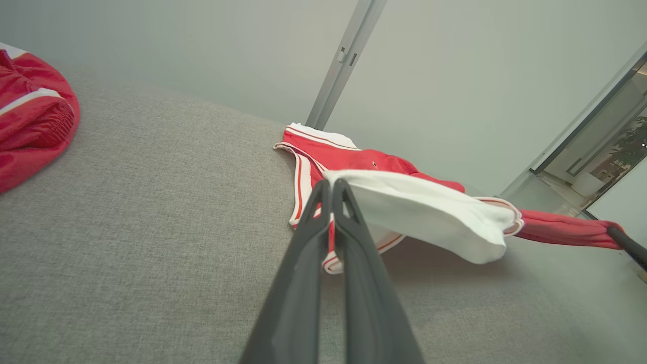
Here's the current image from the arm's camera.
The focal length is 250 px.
Which is nearer in depth, point (66, 168) or point (451, 156)?
=> point (66, 168)
Which is nearer in depth, point (384, 145) or point (546, 263)?
=> point (546, 263)
Which is nearer in depth, point (162, 336) or point (201, 269)?
=> point (162, 336)
At what distance from the camera does point (420, 150) appear?
=> 939 millimetres
